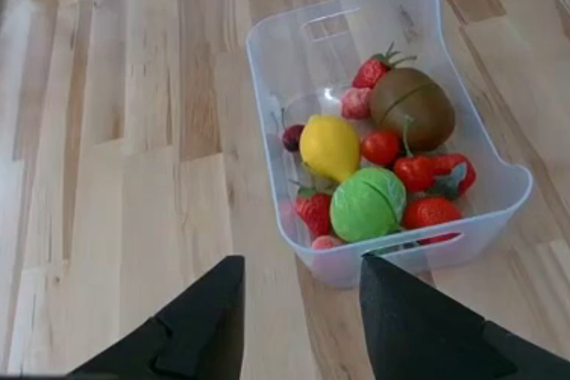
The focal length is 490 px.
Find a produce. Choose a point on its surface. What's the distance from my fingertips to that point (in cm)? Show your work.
Where the fingertips would meet: at (313, 283), depth ≈ 11.0 cm
Produce: at (367, 203), depth ≈ 30.3 cm
Forward = object depth − fingertip depth = 30.3 − 11.0 = 19.3 cm
Right of the fingertips ≈ 5.1 cm
Down from the fingertips ≈ -1.5 cm
Straight-line distance = √(forward² + right² + down²) = √(19.3² + 5.1² + (-1.5)²) = 20.0 cm
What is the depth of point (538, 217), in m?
0.324
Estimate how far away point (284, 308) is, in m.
0.332
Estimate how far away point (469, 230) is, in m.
0.274
